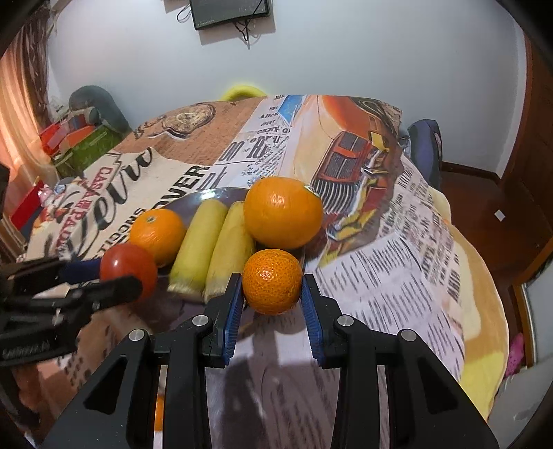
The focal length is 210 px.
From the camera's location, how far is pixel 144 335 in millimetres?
64

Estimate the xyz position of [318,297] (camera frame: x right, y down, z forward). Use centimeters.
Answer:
(2.2, 3.2, 9.4)

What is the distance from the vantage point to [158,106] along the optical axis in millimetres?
1089

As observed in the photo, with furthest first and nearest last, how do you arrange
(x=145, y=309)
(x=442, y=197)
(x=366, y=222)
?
(x=442, y=197), (x=366, y=222), (x=145, y=309)

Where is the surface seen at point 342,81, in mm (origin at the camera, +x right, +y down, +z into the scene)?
(390, -799, 906)

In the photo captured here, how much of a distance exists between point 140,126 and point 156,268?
480mm

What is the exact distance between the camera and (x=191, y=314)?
6.38 inches

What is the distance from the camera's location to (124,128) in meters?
1.15

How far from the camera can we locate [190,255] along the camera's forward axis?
6.84 inches

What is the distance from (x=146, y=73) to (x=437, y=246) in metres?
1.56

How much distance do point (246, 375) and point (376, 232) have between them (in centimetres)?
17.7

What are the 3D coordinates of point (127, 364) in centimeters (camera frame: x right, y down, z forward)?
(-5.0, 4.8, 5.1)

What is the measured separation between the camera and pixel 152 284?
143 mm

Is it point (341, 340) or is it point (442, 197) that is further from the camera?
point (442, 197)

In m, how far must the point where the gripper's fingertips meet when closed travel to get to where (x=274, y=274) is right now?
0.03

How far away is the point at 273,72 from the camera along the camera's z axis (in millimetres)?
928

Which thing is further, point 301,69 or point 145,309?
point 301,69

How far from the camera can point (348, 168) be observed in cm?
26.9

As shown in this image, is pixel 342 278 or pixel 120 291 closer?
pixel 120 291

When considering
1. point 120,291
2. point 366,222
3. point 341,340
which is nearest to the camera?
point 341,340

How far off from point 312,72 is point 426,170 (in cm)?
80.9

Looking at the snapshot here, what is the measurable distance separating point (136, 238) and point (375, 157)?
0.33 metres

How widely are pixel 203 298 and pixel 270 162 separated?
0.22 metres

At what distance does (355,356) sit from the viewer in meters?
0.06

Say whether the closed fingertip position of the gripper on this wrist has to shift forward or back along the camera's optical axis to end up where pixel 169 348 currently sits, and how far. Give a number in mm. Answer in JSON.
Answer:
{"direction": "back", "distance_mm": 66}

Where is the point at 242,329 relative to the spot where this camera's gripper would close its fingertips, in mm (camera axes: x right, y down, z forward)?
(-23, 41, 22)

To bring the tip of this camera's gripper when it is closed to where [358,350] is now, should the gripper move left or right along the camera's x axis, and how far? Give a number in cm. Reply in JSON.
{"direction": "right", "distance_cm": 2.9}
